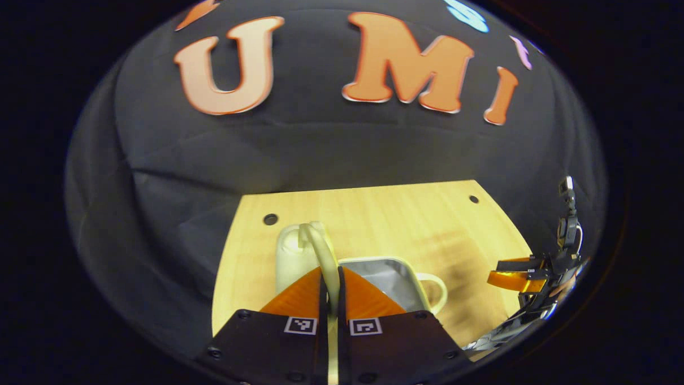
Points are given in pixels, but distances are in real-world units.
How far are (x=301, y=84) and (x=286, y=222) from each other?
49.8 cm

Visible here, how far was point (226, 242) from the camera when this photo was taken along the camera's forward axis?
51.5cm

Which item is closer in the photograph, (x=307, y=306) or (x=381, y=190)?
(x=307, y=306)

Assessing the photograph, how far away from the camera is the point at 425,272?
45.1 centimetres

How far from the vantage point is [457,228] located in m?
0.584

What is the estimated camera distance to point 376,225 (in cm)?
61.0

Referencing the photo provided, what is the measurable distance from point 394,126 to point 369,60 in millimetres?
230

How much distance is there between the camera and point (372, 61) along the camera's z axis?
0.307 meters

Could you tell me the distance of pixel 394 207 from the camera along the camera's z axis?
678 millimetres

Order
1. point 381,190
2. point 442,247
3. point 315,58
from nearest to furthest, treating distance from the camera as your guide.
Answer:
point 315,58 → point 442,247 → point 381,190

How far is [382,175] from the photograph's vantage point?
66.8cm

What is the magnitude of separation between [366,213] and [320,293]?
55.3cm

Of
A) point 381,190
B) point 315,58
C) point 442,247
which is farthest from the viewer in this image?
point 381,190

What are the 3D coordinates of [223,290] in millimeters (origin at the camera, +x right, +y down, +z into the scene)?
(-342, 330, 368)

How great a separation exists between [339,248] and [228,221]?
0.524 m

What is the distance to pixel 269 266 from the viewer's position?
464mm

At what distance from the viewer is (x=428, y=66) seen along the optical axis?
0.297 m

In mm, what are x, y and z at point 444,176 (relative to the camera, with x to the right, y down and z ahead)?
(459, -79, 718)

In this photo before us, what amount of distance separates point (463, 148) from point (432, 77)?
1.252 ft

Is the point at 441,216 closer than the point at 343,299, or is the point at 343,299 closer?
the point at 343,299

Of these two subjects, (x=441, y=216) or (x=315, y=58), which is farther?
(x=441, y=216)

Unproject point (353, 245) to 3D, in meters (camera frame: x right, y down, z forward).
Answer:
(0.036, 0.188, 0.542)

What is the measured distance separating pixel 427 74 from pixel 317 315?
52.0 cm
